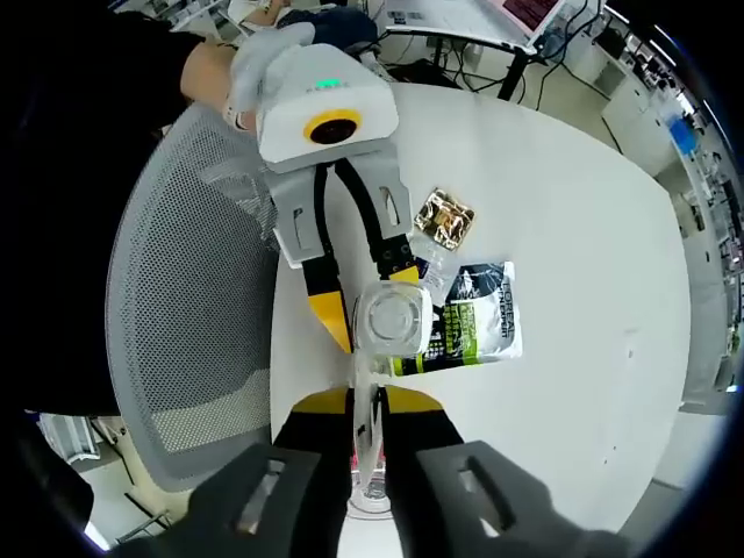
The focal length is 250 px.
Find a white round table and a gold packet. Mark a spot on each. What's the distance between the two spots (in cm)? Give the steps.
White round table: at (558, 231), depth: about 27.5 cm
Gold packet: at (446, 221), depth: about 28.0 cm
Difference in the image plane: about 18.1 cm
Depth difference = 28.0 - 27.5 = 0.5 cm
Total distance = sqrt(difference in the image plane^2 + depth difference^2) = sqrt(18.1^2 + 0.5^2) = 18.1 cm
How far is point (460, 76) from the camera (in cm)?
125.3
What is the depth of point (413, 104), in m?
0.324
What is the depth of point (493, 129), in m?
0.311
